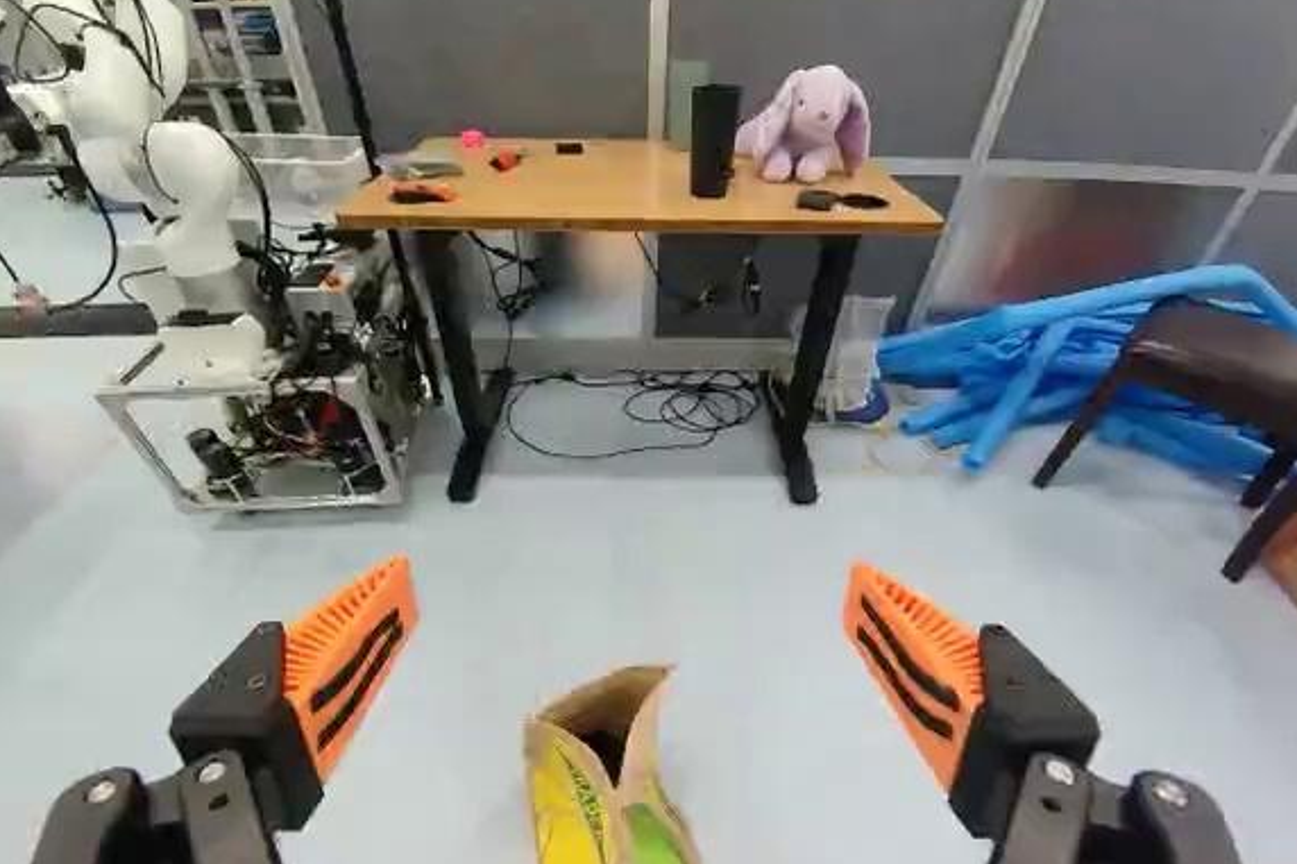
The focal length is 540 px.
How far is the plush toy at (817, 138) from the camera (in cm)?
109.9
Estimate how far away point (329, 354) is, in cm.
109.2
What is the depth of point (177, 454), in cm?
150.8
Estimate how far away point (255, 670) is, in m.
0.123
